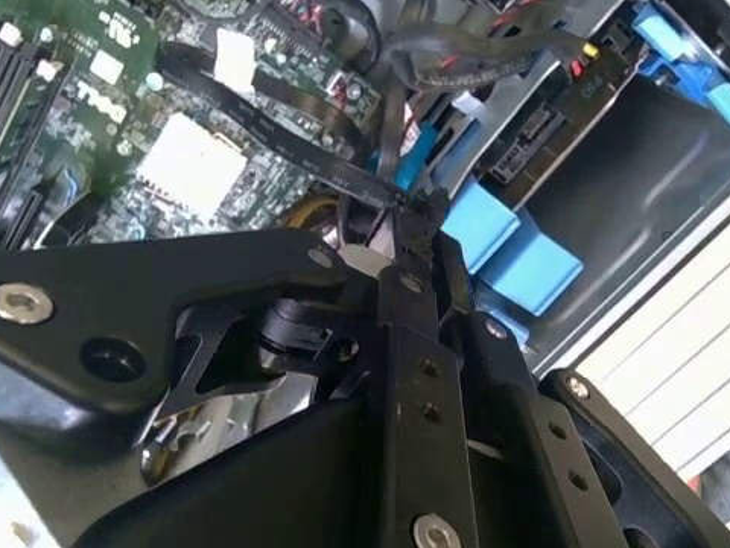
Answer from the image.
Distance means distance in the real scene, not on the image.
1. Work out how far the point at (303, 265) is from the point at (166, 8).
245 mm
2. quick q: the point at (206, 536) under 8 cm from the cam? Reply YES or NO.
YES
